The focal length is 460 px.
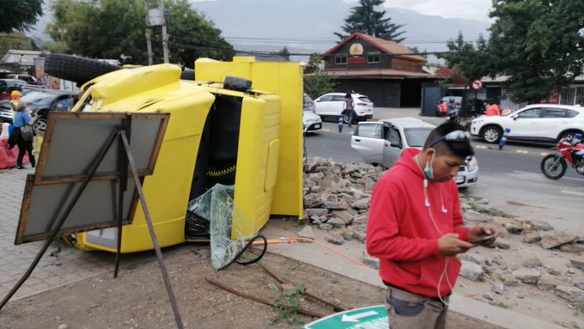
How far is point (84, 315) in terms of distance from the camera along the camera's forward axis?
159 inches

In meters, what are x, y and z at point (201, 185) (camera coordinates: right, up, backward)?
(-1.17, -0.28, -5.97)

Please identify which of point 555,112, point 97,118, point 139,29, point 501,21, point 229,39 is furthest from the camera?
point 229,39

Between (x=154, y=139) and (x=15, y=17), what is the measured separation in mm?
26800

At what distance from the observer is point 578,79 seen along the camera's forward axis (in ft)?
102

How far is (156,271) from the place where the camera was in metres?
4.92

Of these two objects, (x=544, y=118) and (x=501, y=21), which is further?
(x=501, y=21)

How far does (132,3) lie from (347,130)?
2681 centimetres

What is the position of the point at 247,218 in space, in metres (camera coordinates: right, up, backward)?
(-0.53, -0.65, -5.57)

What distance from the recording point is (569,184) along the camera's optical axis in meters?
12.0

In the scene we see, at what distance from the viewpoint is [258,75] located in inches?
269

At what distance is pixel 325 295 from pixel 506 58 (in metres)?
23.1

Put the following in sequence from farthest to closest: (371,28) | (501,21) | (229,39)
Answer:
(371,28) > (229,39) > (501,21)

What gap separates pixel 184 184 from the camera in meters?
5.27

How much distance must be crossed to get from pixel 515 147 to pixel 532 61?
7576 mm

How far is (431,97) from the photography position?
34312 mm

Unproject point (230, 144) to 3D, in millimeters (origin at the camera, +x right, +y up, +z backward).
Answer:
(-813, 261, -6125)

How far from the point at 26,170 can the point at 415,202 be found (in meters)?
11.1

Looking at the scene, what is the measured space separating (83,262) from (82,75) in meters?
2.59

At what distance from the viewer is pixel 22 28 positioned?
27.0m

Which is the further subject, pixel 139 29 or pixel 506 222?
pixel 139 29

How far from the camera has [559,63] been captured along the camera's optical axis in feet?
73.3

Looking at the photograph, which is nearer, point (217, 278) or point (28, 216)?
point (28, 216)
